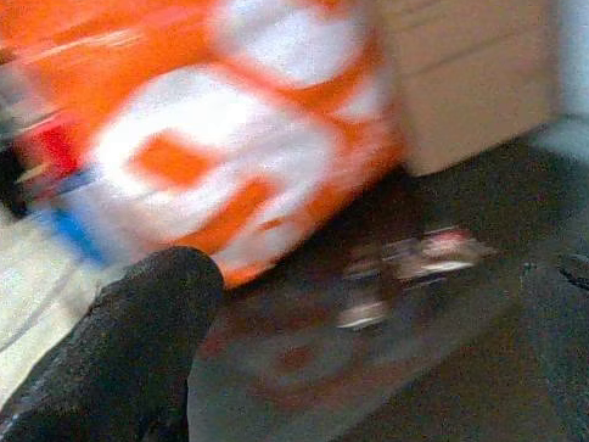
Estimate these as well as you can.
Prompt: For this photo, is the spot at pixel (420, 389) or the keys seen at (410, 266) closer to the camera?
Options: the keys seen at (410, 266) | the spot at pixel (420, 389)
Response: the spot at pixel (420, 389)

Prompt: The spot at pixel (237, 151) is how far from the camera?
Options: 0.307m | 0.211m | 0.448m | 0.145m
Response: 0.448m

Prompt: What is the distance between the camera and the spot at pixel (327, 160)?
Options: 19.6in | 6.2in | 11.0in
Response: 19.6in

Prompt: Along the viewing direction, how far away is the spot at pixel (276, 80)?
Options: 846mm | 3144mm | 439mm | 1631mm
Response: 439mm

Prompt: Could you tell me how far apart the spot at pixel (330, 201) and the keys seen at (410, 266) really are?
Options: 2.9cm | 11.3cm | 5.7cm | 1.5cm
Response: 11.3cm

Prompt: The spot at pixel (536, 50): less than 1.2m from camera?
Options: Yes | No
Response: Yes

